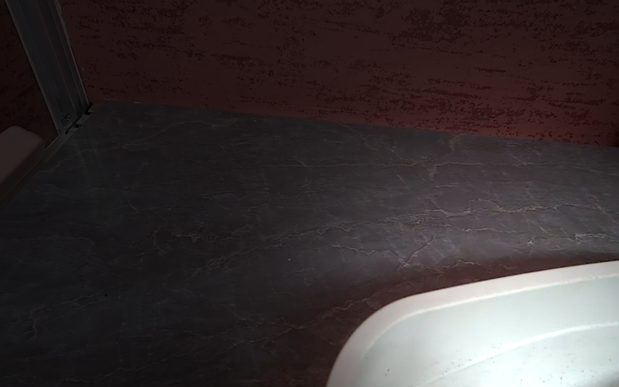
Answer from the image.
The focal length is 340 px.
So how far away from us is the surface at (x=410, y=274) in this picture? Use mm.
260
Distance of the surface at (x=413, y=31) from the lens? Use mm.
396
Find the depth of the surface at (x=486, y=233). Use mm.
304
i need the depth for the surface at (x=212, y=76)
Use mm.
426
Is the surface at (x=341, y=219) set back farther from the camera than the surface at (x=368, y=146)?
no
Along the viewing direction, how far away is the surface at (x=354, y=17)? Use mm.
388
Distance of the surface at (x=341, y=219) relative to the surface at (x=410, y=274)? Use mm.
72
